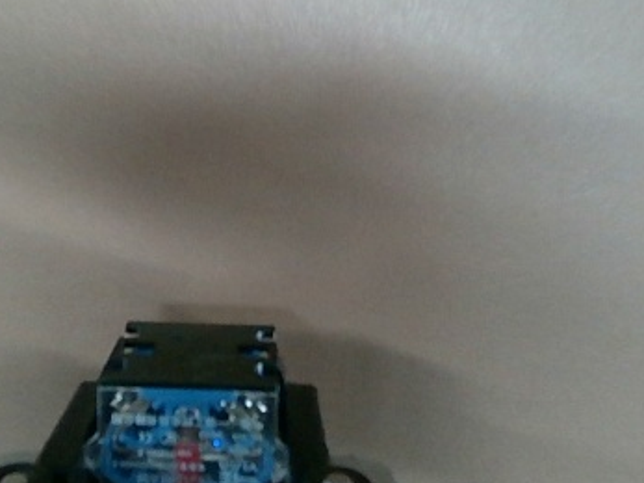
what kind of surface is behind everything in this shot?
A plain, pale greyish-beige surface with soft shadows across it.
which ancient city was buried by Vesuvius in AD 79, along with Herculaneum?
Pompeii
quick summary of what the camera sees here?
A black device with a clear-fronted blue section and a small red patch sits at the bottom edge, against a blurry, plain beige-grey background.
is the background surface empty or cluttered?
It's empty apart from some shadows.
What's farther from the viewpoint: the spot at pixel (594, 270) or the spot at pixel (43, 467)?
The spot at pixel (594, 270) is more distant.
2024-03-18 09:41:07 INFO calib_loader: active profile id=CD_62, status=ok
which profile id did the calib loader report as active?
CD_62
